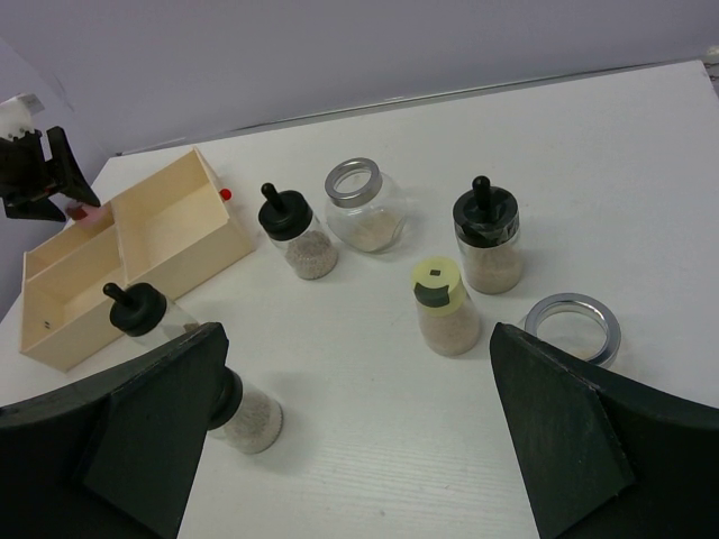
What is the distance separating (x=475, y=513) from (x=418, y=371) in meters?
0.142

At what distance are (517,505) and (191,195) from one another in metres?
0.681

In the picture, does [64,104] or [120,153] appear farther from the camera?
[120,153]

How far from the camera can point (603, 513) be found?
78 millimetres

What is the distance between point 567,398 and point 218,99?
89.5cm

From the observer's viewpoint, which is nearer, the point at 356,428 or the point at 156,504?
the point at 156,504

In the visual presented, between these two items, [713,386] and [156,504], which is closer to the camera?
[156,504]

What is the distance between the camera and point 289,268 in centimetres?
61.5

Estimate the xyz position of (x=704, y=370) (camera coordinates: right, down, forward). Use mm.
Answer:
(308, 90, 385)

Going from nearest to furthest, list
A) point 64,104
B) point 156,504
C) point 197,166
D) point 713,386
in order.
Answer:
point 156,504 < point 713,386 < point 197,166 < point 64,104

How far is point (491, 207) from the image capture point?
422 mm

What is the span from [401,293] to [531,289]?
146 mm

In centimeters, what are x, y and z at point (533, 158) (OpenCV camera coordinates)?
(23.8, -14.6, 59.1)

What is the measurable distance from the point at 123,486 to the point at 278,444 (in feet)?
1.352

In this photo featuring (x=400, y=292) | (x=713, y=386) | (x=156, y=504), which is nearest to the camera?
(x=156, y=504)

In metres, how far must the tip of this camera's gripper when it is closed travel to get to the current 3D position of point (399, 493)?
0.320

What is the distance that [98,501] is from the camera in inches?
3.10

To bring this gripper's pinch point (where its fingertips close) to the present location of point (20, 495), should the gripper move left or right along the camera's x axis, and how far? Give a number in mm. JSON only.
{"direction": "left", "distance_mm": 48}

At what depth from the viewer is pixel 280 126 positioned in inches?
33.74

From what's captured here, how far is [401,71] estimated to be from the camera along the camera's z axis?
742mm

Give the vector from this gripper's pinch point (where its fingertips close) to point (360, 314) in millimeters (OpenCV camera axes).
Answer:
(5, 36, 384)

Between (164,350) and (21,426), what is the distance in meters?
0.050

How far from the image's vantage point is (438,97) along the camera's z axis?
755mm

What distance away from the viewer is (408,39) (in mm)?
695

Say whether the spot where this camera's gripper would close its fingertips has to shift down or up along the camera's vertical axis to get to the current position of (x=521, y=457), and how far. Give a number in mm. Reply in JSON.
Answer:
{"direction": "down", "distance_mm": 31}

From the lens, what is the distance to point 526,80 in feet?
2.342

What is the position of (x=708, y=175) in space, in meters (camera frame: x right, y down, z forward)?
(0.398, -0.104, 0.494)
